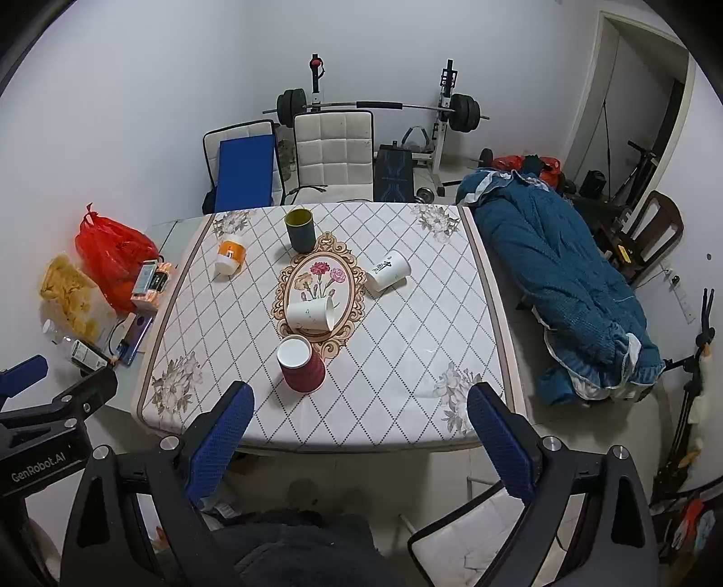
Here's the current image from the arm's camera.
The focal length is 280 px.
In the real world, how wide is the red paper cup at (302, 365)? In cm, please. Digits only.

7.2

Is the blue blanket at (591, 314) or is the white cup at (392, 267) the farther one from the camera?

blue blanket

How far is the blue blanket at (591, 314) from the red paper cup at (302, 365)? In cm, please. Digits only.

119.6

